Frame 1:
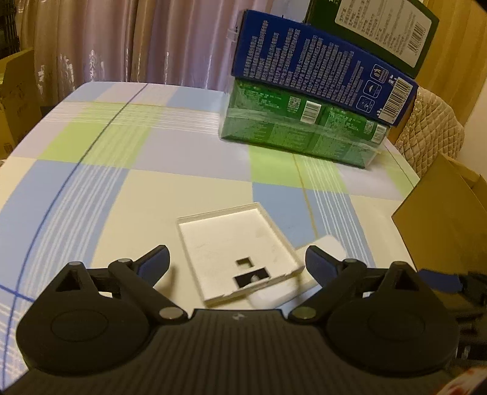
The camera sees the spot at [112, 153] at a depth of 25.1 centimeters.
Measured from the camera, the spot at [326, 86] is 25.8 centimeters away.
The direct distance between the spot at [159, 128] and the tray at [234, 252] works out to 21.8 centimeters.
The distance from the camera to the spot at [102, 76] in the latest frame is 103.9 centimeters.
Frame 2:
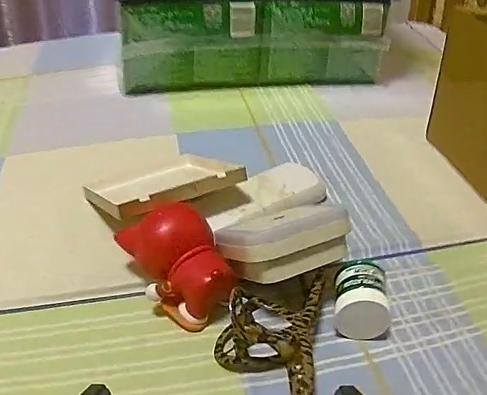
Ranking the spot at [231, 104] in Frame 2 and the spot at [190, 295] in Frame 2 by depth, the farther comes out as the spot at [231, 104] in Frame 2.
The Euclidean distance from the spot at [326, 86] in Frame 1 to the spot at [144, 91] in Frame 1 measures 33.5 centimeters.
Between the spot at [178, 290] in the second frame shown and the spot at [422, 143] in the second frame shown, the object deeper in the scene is the spot at [422, 143] in the second frame shown.
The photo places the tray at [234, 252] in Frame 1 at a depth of 18.9 centimeters.
